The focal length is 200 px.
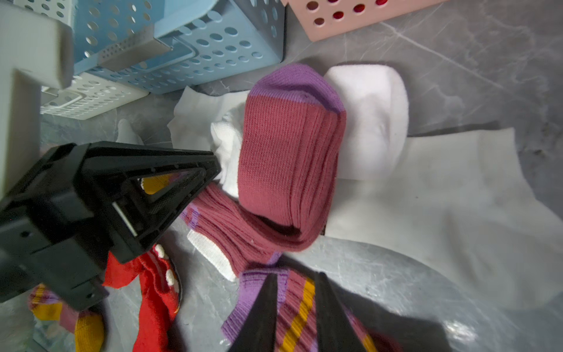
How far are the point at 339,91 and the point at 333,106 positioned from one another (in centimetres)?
2.4

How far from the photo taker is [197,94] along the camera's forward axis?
8.80 inches

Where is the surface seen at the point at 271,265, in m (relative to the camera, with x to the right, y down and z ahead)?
(-0.016, 0.074, 0.166)

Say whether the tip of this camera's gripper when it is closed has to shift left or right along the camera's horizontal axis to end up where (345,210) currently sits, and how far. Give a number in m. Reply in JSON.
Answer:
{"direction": "right", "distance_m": 0.042}

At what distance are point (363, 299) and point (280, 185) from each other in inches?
3.98

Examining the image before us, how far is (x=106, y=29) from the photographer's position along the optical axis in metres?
0.218

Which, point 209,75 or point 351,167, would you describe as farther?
point 209,75

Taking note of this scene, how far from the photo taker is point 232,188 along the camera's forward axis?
0.171 metres

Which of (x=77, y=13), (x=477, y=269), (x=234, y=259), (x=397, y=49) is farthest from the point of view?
(x=77, y=13)

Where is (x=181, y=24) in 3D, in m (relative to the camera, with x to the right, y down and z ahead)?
(-0.069, -0.086, 0.123)

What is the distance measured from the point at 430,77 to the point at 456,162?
59 millimetres

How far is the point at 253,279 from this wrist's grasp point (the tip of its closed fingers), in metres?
0.079

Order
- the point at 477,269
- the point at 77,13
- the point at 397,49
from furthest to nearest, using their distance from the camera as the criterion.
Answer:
the point at 77,13, the point at 397,49, the point at 477,269

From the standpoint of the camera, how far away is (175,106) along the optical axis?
0.231 meters

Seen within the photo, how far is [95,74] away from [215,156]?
0.169 meters

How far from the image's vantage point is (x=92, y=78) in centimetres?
22.0

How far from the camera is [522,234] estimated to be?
11.1 cm

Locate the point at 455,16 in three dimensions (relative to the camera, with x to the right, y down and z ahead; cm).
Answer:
(11.3, -9.9, 13.5)

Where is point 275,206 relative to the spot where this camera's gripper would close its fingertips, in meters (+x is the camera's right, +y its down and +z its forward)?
(-0.010, -0.028, 0.040)

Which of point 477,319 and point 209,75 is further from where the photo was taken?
point 209,75

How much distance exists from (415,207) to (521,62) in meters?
0.103

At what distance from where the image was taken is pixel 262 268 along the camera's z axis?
0.163m

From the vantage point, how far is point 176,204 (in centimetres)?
14.9

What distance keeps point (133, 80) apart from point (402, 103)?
0.890 feet

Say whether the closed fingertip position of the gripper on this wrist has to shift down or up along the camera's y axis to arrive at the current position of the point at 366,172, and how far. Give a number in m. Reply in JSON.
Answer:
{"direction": "up", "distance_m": 0.050}

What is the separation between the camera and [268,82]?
145mm
